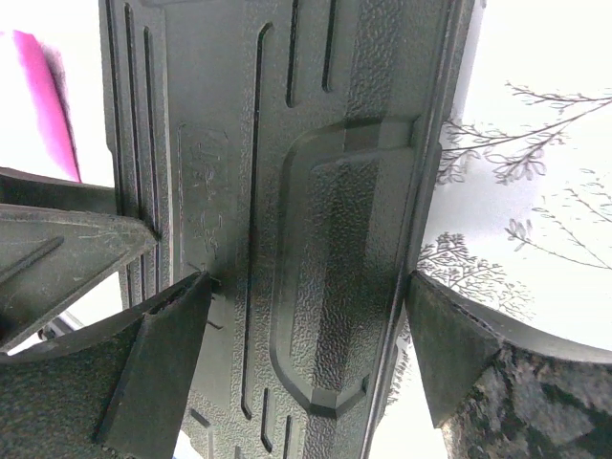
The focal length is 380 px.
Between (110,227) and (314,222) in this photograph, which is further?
(110,227)

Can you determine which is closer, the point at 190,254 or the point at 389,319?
the point at 389,319

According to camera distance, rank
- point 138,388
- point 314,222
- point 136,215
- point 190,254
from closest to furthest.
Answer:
point 138,388 < point 314,222 < point 190,254 < point 136,215

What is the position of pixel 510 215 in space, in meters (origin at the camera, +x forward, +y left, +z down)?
(0.137, -0.074, -0.007)

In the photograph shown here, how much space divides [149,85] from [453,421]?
15.4cm

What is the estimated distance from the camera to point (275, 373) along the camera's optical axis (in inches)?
5.24

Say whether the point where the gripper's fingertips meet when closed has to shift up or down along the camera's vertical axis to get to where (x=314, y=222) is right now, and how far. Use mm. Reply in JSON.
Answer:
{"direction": "up", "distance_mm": 22}

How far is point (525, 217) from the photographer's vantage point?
5.29 inches

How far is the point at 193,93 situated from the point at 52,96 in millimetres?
270

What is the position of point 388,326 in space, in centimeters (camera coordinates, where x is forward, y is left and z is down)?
(12.5, -2.7, 3.1)

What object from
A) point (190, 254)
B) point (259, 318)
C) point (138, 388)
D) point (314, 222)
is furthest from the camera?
point (190, 254)

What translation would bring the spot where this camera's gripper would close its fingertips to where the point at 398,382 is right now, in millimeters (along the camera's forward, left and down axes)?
(33, -44, 55)

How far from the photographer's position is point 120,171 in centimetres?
17.1

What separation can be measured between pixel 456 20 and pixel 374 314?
87mm

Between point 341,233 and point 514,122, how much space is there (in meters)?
0.077

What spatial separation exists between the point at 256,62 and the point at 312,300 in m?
0.074

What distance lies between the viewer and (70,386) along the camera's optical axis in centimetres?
6.3

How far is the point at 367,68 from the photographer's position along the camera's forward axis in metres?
0.095

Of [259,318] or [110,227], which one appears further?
[110,227]

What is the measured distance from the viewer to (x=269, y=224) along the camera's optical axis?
120 mm

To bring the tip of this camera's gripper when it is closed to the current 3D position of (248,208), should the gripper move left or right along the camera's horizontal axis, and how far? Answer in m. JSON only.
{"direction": "left", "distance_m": 0.020}

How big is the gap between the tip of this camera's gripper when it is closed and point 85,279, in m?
0.097

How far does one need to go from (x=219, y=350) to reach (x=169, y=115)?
9.4 cm

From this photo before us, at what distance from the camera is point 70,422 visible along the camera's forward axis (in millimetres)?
64

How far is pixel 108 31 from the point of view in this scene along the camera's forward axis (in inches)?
5.98

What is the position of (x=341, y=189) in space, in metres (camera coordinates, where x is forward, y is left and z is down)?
(0.104, -0.009, -0.012)

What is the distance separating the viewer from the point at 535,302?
138mm
